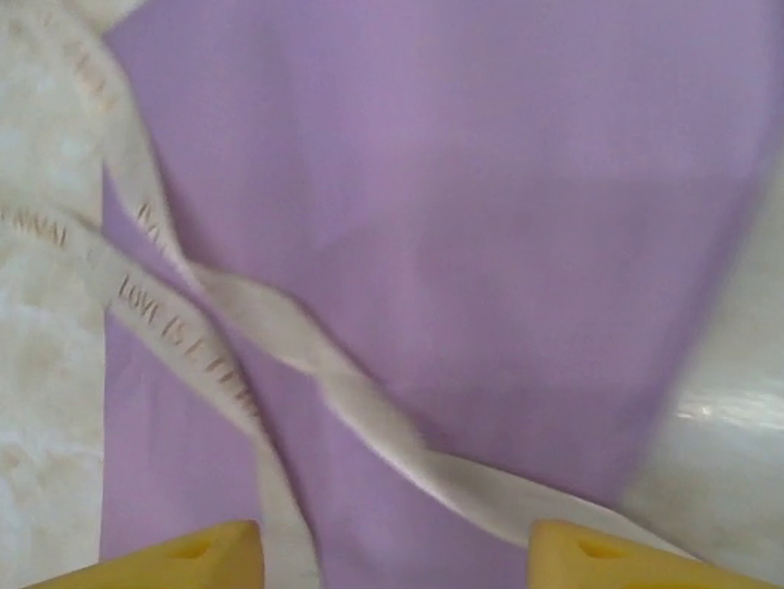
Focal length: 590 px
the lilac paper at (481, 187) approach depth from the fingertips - 12.6 cm.
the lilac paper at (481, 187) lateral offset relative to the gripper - Right: 3.0 cm.
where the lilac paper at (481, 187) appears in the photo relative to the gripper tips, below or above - Above.
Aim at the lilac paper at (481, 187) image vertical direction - Up.
